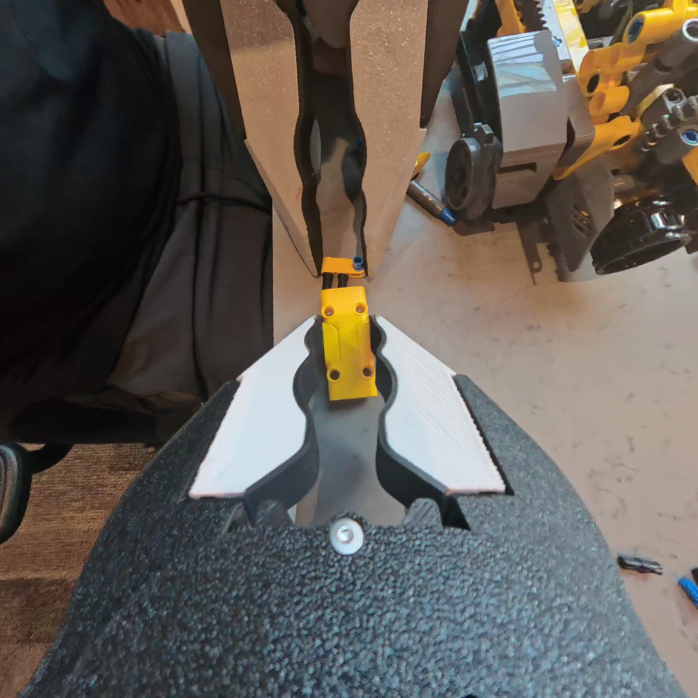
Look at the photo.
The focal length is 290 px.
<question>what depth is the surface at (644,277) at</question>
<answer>156 mm.</answer>
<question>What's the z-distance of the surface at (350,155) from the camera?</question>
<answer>171 mm.</answer>
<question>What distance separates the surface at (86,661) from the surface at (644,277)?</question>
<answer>239 mm.</answer>
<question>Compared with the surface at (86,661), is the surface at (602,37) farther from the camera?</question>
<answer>Yep.</answer>
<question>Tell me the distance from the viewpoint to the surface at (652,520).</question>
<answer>137 mm.</answer>
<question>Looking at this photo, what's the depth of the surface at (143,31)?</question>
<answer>284 mm.</answer>
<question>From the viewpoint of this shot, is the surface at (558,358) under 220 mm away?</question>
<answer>Yep.</answer>
